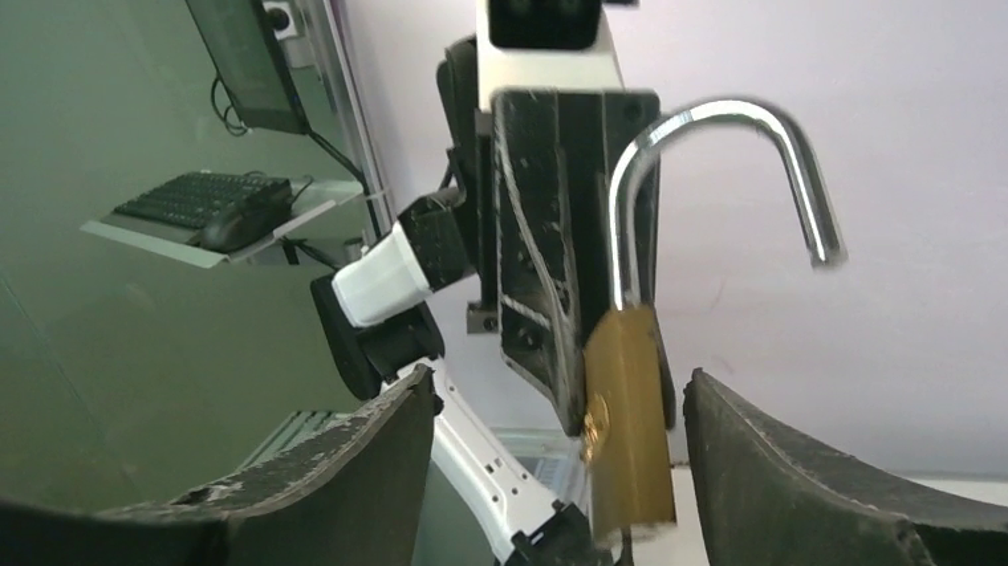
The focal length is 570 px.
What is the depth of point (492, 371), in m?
0.805
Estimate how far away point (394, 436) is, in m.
0.110
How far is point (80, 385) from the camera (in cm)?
134.3
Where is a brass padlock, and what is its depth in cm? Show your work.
Location: (626, 436)
Edge pixels: (613, 309), (634, 536)
Size in the image = √((634 - 613)² + (536 - 309)²) = 228 px
Actual size ≈ 5.0 cm
Depth = focal length · actual size / size in the image = 570 · 5.0 / 228 = 12.5 cm
